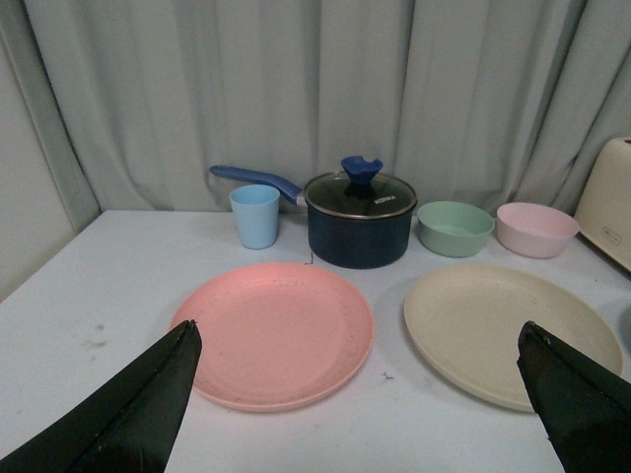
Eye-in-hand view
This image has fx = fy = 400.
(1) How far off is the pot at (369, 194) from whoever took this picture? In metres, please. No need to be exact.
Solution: 0.57m.
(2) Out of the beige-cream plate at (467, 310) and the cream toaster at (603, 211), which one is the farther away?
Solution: The cream toaster.
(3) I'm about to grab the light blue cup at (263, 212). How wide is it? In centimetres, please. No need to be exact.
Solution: 6cm.
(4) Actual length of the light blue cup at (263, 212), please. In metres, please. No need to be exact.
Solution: 0.11m.
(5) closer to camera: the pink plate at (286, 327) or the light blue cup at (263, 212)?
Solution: The pink plate.
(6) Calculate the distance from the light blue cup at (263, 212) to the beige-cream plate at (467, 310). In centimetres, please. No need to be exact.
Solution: 31cm.
